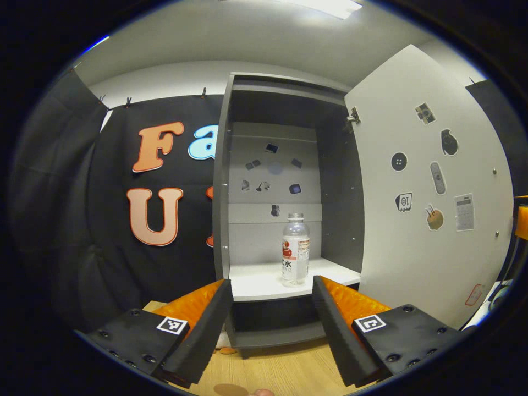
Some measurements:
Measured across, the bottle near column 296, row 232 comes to 6.3 centimeters.
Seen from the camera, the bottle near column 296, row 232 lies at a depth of 38.2 centimeters.
